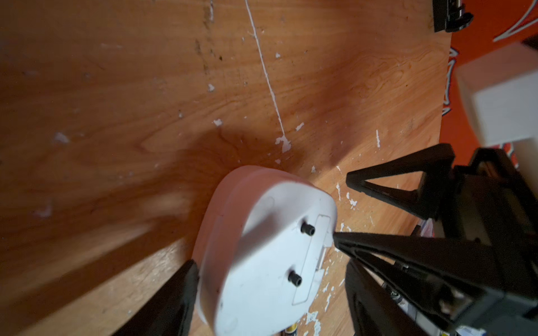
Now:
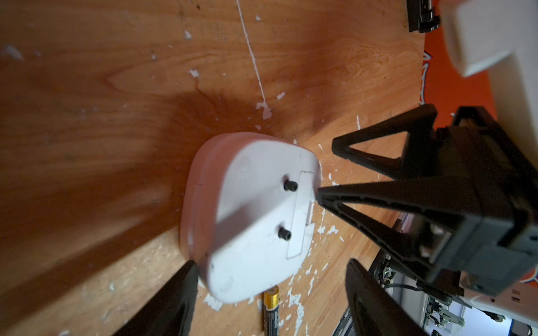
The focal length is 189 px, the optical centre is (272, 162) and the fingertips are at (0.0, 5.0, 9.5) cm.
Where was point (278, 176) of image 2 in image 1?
[297, 218]
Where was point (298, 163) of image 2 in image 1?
[317, 206]
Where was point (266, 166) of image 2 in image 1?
[286, 206]
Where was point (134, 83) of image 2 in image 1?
[164, 143]
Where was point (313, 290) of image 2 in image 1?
[330, 306]
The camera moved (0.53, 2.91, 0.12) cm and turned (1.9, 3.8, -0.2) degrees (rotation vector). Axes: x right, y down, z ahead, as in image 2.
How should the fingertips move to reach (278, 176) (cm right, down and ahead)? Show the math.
Same point in image 1: (297, 218)
Lens distortion: small
Corrected for the turn = (297, 218) rotated by (-1.9, -3.8, 0.2) degrees = (284, 225)
Disparity in y = 225 − 176 = 49 px
Pixels from centre = 225 − 162 = 63 px
Depth = (focal length × move down − pixels from centre × move ahead) ÷ disparity = (189 × 2.91 − 63 × 0.12) ÷ 49 = (549.99 − 7.56) ÷ 49 = 542.43 ÷ 49 = 11.1 cm
Right of the camera = (x − centre x) × depth ÷ focal length = (278 − 272) × 11.1 ÷ 189 = 0.4 cm
Down from the camera = (y − centre y) × depth ÷ focal length = (176 − 162) × 11.1 ÷ 189 = 0.8 cm
Offset = (right, down, depth) − fingertips = (0.4, 0.8, 11.1) − (0.0, 5.0, 9.5) = (0.4, -4.2, 1.6) cm
Would closing now pinch that exact spot? no
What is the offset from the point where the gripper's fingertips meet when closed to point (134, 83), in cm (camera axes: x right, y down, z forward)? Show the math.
Same point in image 1: (164, 143)
Lens distortion: small
Corrected for the turn = (164, 143) rotated by (-1.9, -3.8, 0.2) degrees = (147, 148)
Disparity in y = 148 − 83 = 65 px
Pixels from centre = 148 − 162 = -14 px
Depth = (focal length × move down − pixels from centre × move ahead) ÷ disparity = (189 × 2.91 − (-14) × 0.12) ÷ 65 = (549.99 − (-1.68)) ÷ 65 = 551.67 ÷ 65 = 8.5 cm
Right of the camera ≈ -6.2 cm
Down from the camera ≈ -3.3 cm
Offset = (right, down, depth) − fingertips = (-6.2, -3.3, 8.5) − (0.0, 5.0, 9.5) = (-6.2, -8.3, -1.0) cm
Would closing now pinch that exact spot? no
